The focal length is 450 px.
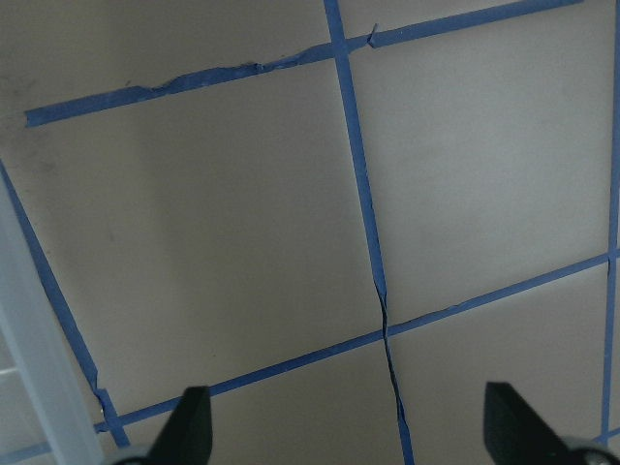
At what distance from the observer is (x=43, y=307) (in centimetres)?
32.2

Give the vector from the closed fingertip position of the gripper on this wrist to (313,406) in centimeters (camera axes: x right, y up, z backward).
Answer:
(-1.1, -9.9, -24.6)

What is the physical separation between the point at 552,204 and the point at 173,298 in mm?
332

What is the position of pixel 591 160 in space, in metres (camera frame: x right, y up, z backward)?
(0.245, 0.064, -0.395)

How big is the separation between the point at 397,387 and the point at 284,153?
0.24 m

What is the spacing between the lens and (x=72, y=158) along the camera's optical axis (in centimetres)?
29.7

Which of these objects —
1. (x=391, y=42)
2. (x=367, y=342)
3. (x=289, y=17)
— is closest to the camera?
(x=289, y=17)

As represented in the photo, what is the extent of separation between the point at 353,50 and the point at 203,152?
5.01 inches

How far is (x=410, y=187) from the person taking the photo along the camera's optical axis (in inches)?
14.23

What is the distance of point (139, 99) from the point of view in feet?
0.97

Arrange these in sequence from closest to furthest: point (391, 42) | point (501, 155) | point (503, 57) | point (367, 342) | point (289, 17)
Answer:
point (289, 17), point (391, 42), point (503, 57), point (501, 155), point (367, 342)

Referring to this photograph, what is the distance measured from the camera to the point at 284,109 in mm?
320

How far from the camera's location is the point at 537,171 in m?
0.39

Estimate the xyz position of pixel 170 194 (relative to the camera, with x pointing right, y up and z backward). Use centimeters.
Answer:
(-10.0, 2.7, -31.9)

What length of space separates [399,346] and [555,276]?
164 millimetres

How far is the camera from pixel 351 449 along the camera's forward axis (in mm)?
433

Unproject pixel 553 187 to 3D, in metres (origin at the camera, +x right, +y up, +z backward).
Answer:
(0.211, 0.040, -0.394)

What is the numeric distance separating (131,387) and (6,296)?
0.376ft

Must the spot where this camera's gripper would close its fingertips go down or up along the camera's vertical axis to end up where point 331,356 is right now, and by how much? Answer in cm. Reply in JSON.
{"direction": "down", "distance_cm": 5.1}

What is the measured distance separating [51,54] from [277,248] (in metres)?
0.20

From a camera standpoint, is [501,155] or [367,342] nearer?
[501,155]

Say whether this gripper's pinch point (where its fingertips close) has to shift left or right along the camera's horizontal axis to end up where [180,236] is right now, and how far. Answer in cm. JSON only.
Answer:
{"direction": "left", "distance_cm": 10.8}

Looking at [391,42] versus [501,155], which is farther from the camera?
[501,155]

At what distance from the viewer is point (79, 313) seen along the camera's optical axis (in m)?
0.33

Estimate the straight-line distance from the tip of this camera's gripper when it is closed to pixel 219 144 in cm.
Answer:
21.1

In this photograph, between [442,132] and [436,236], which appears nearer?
[442,132]

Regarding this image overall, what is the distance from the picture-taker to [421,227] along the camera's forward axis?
1.232 ft
